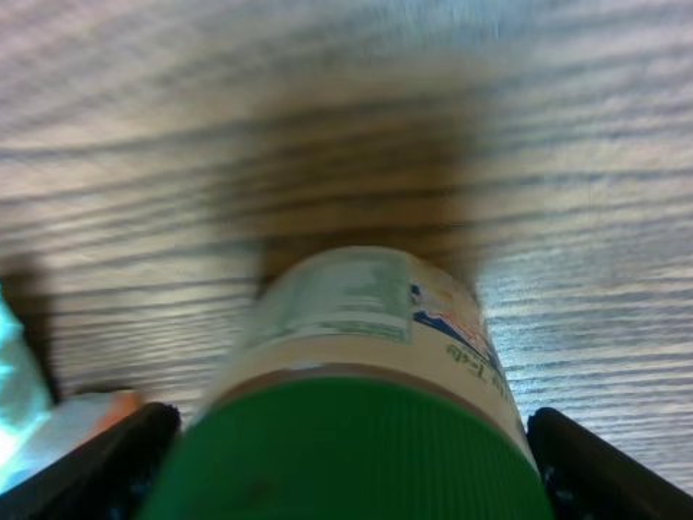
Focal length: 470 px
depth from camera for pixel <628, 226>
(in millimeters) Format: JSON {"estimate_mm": 117}
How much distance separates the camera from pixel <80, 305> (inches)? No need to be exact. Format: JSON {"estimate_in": 6}
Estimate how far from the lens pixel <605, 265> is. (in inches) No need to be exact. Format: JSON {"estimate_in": 5}
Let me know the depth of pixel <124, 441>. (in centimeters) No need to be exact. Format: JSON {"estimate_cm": 8}
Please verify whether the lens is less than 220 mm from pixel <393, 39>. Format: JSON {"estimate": true}
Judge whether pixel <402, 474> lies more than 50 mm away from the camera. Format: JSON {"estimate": true}
